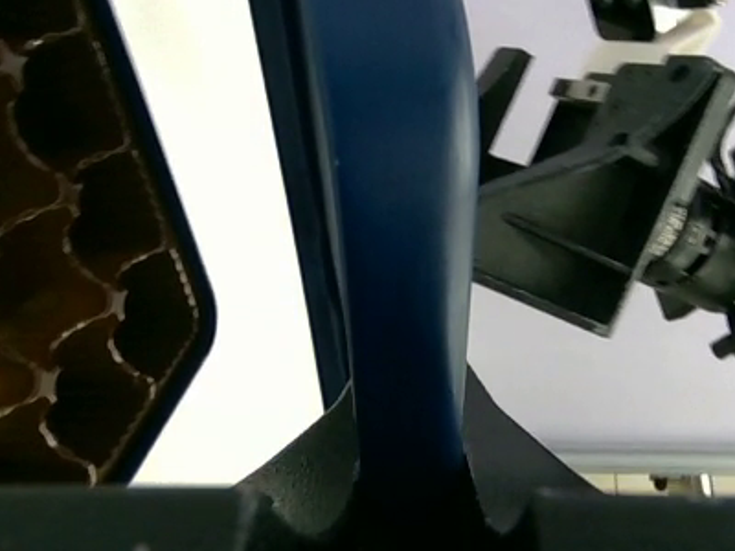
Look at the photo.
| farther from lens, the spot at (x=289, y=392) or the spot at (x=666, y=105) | the spot at (x=289, y=392) |
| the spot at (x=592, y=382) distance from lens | 84.7 cm |
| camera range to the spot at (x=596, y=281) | 25.0 cm |
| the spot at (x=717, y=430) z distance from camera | 84.3 cm |
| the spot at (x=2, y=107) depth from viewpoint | 22.5 cm |
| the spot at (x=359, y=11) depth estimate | 6.2 cm |
